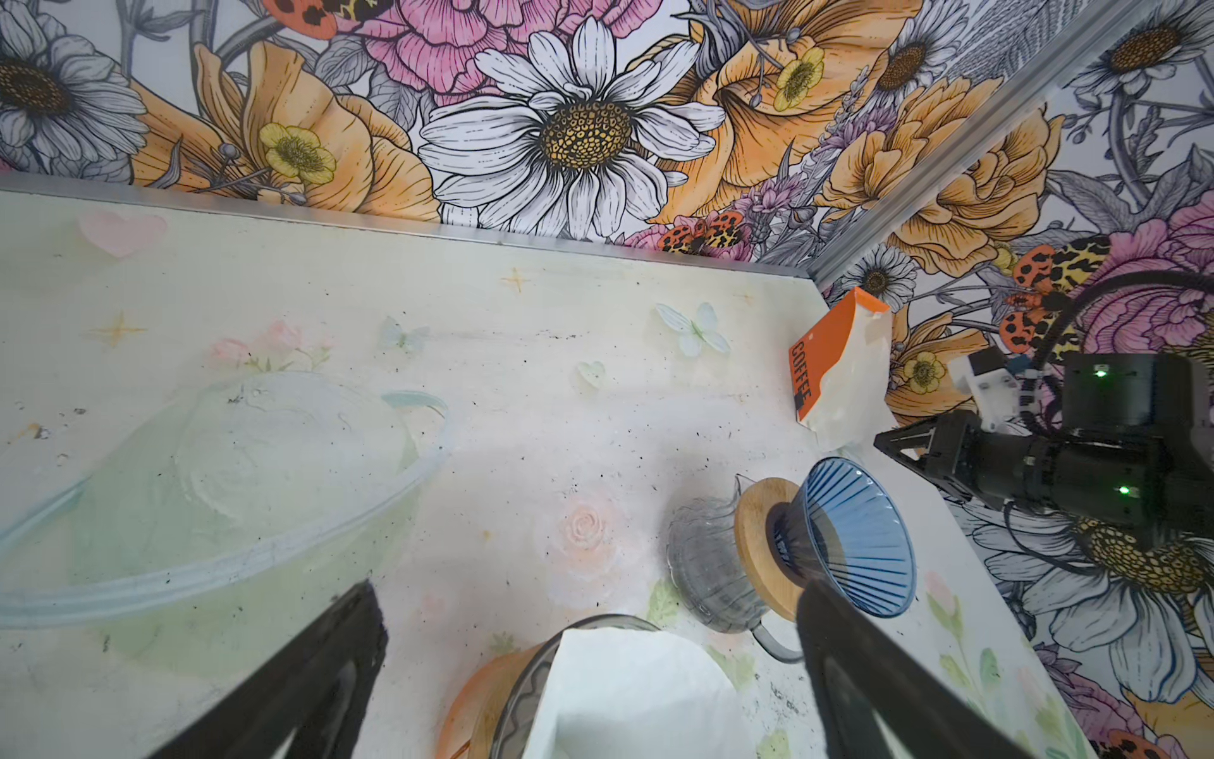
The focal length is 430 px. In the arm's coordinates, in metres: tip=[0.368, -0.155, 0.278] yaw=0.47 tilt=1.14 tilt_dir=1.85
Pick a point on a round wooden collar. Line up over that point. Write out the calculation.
Round wooden collar: pixel (773, 491)
Where the gripper would land: (439, 675)
Error right in the image ≈ 0.229 m
Error up in the image ≈ 0.111 m
Image right, in the arm's axes = (cos(yaw), sin(yaw)) = (cos(0.47), sin(0.47)) = (0.892, 0.453)
Image up, in the arm's axes = (-sin(yaw), cos(yaw)) = (-0.453, 0.892)
Move = error right × image right + error up × image up = 0.229 × (0.892, 0.453) + 0.111 × (-0.453, 0.892) = (0.154, 0.203) m
New position = tip + move = (0.368, -0.155) + (0.154, 0.203) = (0.522, 0.048) m
Distance to move = √(0.154² + 0.203²) = 0.255 m
Lined up already (within 0.02 m)? 0.255 ≥ 0.02, so no
